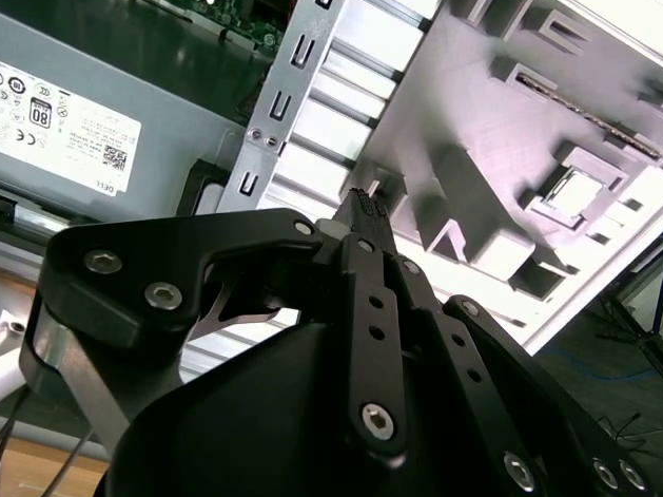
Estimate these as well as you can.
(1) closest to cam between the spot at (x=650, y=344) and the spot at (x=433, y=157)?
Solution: The spot at (x=433, y=157).
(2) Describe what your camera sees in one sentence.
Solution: A black gripper with metal screws is held over an open metal computer chassis, with a grey metal box bearing a printed label on the left and a pale panel with moulded shapes on the right.
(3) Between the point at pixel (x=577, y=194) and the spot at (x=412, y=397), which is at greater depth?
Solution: The point at pixel (x=577, y=194).
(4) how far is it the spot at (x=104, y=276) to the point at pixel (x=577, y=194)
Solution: 0.37 m.
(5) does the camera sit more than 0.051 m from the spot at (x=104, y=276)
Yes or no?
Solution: Yes.
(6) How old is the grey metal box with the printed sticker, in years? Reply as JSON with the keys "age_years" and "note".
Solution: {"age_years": null, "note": "The box's age can't be told from this photo."}
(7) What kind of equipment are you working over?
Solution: An open computer chassis
